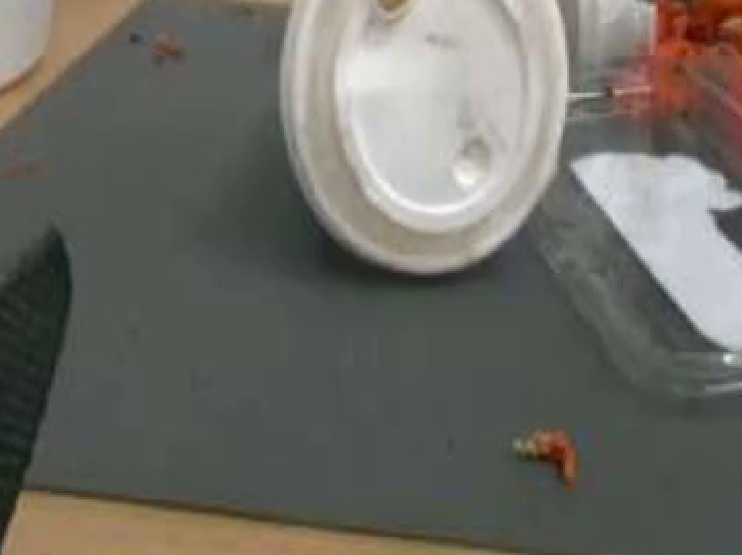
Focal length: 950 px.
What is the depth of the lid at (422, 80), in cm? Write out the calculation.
Physical span: about 8.7 cm
Opposite edges: (283, 80), (565, 80)
Span in pixels = 565 - 283 = 282 px
Distance = focal length * physical span / span in pixels = 950 * 8.7 / 282 = 29.3 cm
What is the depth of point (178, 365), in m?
0.249
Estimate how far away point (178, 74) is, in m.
0.454
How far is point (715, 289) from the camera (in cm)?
30.3
